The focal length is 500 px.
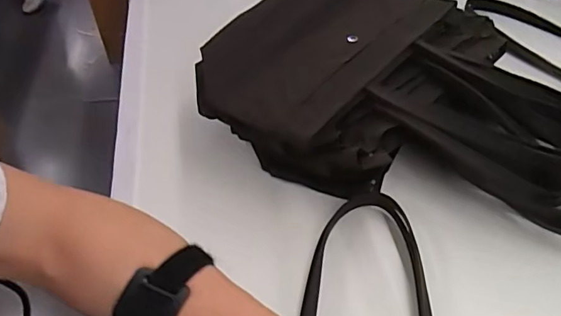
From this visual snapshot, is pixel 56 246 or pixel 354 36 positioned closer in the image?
pixel 56 246

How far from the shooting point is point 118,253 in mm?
308

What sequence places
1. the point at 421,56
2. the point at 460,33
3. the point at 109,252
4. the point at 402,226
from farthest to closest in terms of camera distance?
the point at 460,33
the point at 421,56
the point at 402,226
the point at 109,252

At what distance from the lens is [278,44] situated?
2.238ft

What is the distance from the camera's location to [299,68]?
0.644 metres

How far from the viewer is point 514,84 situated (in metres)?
0.668

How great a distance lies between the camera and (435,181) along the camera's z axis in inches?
25.57

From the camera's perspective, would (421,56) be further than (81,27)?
No

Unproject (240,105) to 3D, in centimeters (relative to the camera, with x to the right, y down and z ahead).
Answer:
(-4.6, -6.3, 60.3)

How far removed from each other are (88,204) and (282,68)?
0.364 meters

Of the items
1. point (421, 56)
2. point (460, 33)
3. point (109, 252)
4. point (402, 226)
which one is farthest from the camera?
point (460, 33)

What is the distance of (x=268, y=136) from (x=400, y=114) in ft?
0.559

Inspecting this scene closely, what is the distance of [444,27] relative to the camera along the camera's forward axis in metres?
0.761

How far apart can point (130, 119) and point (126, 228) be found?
1.633 feet

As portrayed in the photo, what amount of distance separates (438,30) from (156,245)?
1.976 feet

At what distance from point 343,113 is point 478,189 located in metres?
0.206

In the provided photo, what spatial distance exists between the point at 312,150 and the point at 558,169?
0.974ft

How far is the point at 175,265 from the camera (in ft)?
1.018

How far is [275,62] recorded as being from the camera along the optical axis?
25.72 inches

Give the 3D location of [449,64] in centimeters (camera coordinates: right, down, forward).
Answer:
(24.3, -13.3, 69.1)

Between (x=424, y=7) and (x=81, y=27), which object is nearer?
(x=424, y=7)

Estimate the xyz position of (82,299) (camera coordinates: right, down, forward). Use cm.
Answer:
(-12.1, 8.8, 31.9)

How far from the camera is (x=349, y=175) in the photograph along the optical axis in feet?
1.986
